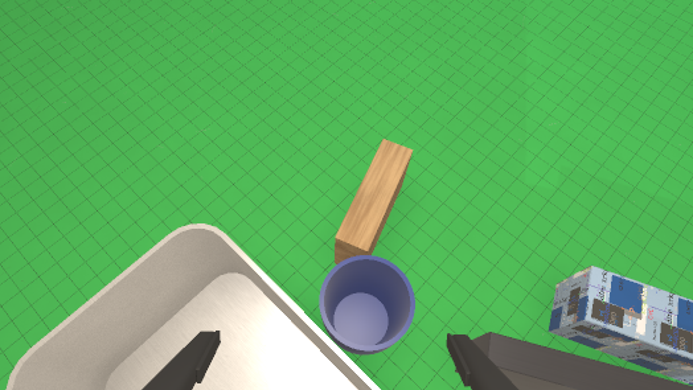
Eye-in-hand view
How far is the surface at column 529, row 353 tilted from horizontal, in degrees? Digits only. 0
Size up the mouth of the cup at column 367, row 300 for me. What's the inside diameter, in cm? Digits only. 6.6
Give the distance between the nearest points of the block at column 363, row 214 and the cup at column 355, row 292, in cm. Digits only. 0.9
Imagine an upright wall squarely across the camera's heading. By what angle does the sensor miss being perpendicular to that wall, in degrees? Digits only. 27
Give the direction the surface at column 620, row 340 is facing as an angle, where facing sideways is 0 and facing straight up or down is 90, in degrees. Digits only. 1
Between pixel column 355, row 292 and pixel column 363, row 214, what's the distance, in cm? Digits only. 8.4
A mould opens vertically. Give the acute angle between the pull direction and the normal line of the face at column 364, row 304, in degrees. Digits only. 0
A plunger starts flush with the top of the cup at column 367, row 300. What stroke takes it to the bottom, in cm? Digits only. 8.1
